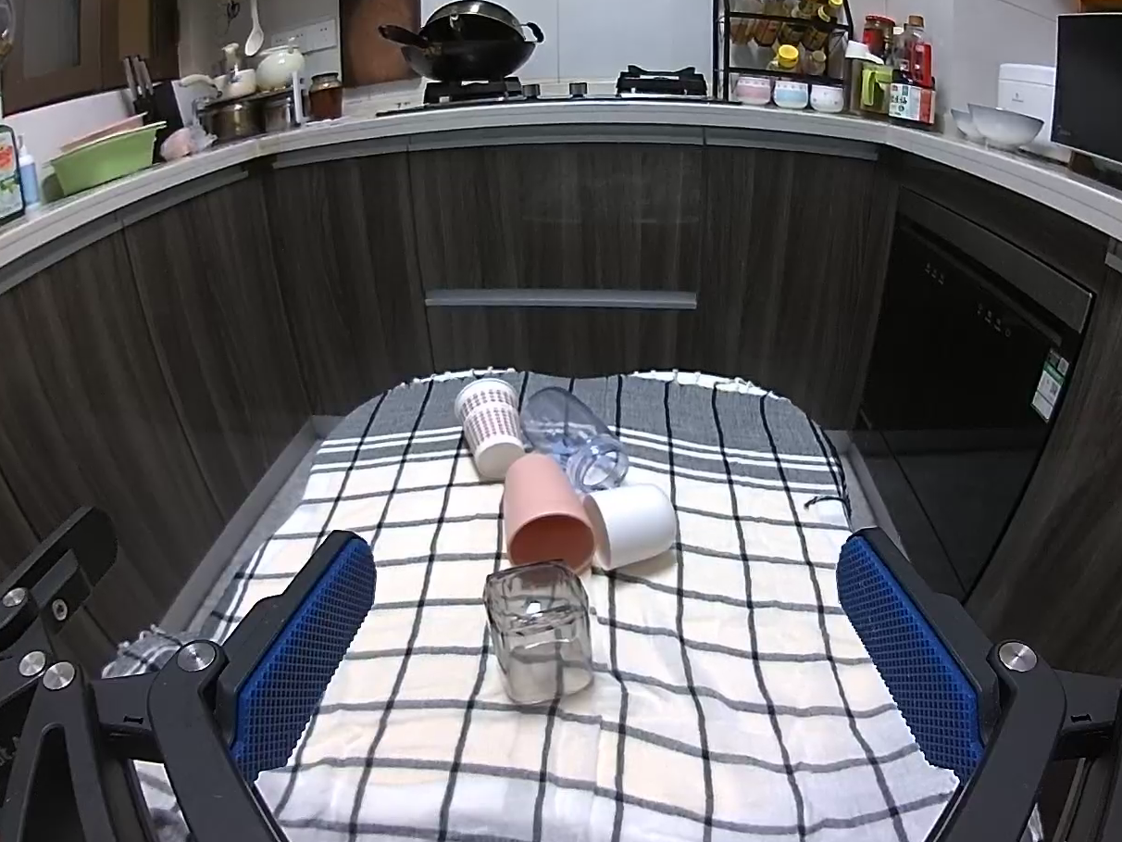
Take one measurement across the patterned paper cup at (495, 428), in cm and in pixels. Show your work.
Actual size: about 6.1 cm
Endpoints: (465, 439), (519, 420)
Apparent size = sqrt((519 - 465)^2 + (439 - 420)^2) = 57 px
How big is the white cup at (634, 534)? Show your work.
Actual size: about 6.6 cm
Endpoints: (629, 486), (638, 562)
Apparent size = sqrt((638 - 629)^2 + (562 - 486)^2) = 77 px
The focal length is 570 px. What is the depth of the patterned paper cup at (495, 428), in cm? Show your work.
Depth = focal length * actual size / apparent size = 570 * 6.1 / 57 = 61.0 cm
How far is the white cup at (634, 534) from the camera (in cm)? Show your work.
Depth = focal length * actual size / apparent size = 570 * 6.6 / 77 = 48.9 cm
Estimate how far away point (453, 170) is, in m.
1.087
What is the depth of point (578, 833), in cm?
26.8
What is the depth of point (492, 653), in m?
0.395
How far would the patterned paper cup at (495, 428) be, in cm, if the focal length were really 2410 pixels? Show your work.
Depth = focal length * actual size / apparent size = 2410 * 6.1 / 57 = 257.9 cm
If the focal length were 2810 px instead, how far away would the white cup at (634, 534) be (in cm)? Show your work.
Depth = focal length * actual size / apparent size = 2810 * 6.6 / 77 = 240.9 cm
